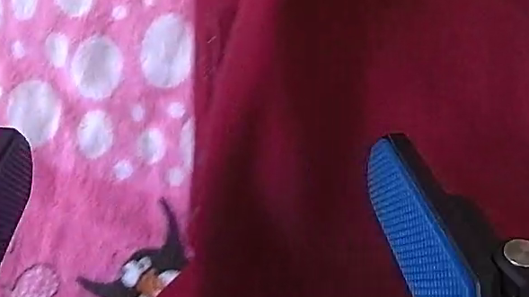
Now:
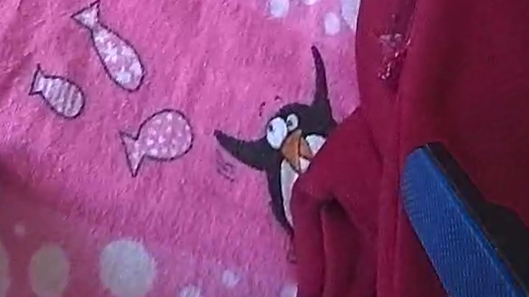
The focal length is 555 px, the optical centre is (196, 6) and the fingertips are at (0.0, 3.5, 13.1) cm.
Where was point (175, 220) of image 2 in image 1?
out of view
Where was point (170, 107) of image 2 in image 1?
[39, 262]
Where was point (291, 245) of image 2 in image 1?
out of view
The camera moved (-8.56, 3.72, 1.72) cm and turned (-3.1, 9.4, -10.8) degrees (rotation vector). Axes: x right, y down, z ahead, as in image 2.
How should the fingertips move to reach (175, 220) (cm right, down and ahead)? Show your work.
Same point in image 1: out of view, so can't triangulate
Depth by eye ≈ 12.4 cm
Right of the camera ≈ -0.5 cm
Down from the camera ≈ 5.1 cm
From the fingertips = (right, down, depth) − fingertips = (-0.5, 5.1, 12.4) − (0.0, 3.5, 13.1) = (-0.5, 1.6, -0.7) cm
Would the fingertips close on that exact spot? maybe
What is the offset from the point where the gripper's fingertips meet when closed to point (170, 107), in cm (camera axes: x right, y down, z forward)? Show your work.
Same point in image 1: (39, 262)
Lens distortion: too large to triangulate
Depth by eye ≈ 13.7 cm
Right of the camera = (x − centre x) × depth / focal length = (170 − 196) × 13.7 / 555 = -0.6 cm
Down from the camera = (y − centre y) × depth / focal length = (107 − 6) × 13.7 / 555 = 2.5 cm
From the fingertips = (right, down, depth) − fingertips = (-0.6, 2.5, 13.7) − (0.0, 3.5, 13.1) = (-0.6, -1.0, 0.6) cm
Would the fingertips close on that exact spot? maybe
